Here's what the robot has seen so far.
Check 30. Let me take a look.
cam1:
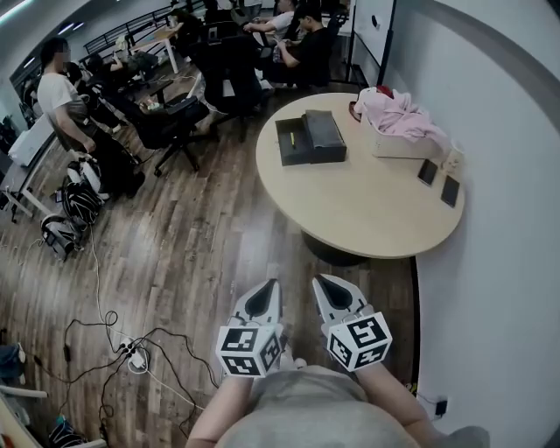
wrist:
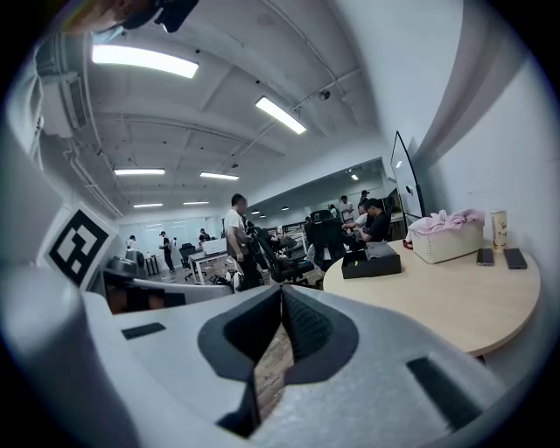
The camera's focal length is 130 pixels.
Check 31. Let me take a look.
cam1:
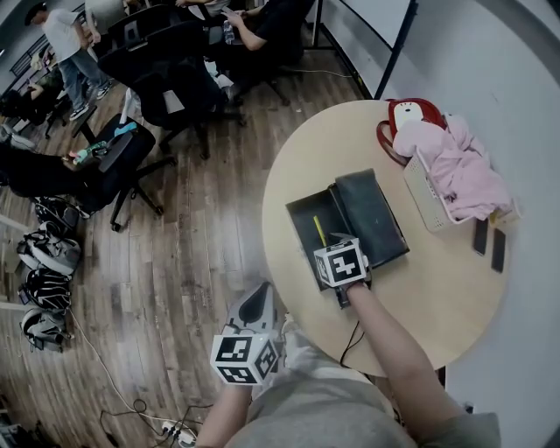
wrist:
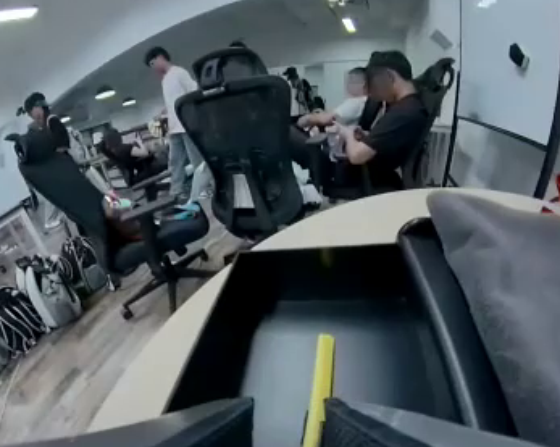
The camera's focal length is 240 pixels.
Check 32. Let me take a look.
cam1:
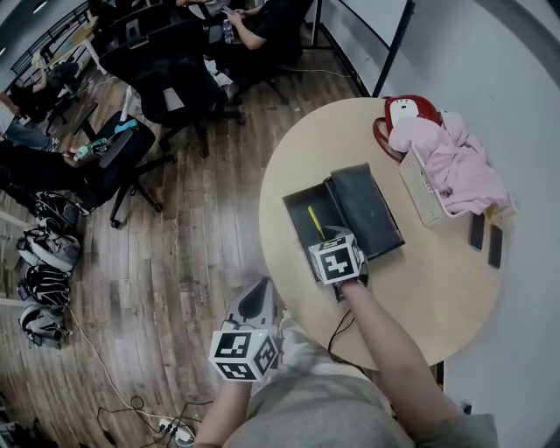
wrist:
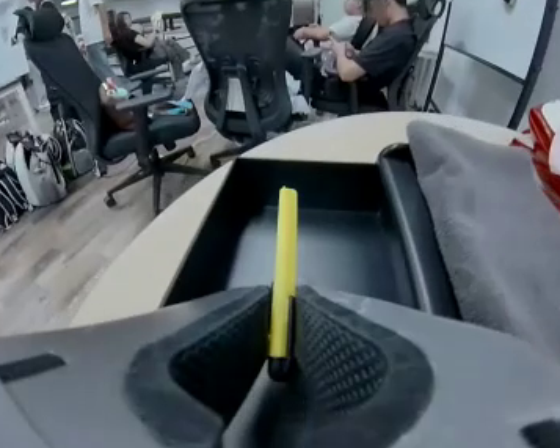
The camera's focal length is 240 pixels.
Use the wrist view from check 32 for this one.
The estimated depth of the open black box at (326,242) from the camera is 0.19 m.
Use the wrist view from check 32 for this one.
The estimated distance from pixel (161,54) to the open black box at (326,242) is 3.38 m.
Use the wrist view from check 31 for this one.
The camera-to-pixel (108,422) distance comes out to 0.11 m.
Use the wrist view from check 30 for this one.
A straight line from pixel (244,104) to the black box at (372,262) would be 3.14 m long.
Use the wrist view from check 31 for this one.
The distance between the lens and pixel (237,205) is 1.14 m.
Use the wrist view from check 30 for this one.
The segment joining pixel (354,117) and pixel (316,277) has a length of 3.48 m.
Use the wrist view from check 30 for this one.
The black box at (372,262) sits 0.47 m from the camera.
